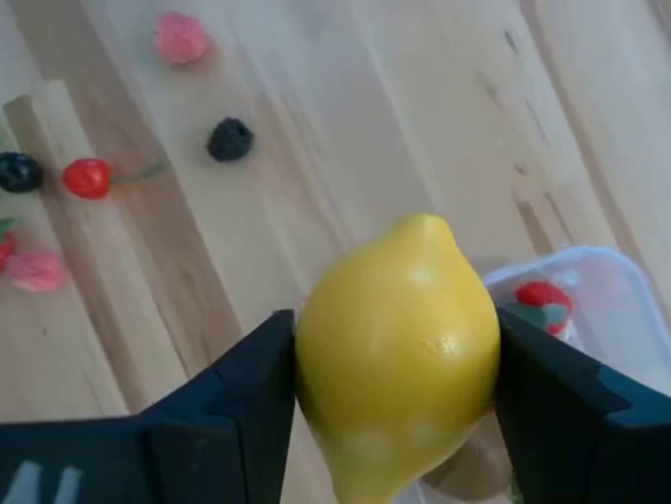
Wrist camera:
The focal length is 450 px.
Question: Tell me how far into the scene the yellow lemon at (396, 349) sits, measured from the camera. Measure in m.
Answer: Looks like 0.081m.

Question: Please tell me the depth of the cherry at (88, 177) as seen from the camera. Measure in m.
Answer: It's about 0.262m away.

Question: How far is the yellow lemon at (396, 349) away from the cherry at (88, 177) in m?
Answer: Close to 0.243m.

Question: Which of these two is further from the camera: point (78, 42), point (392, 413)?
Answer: point (78, 42)

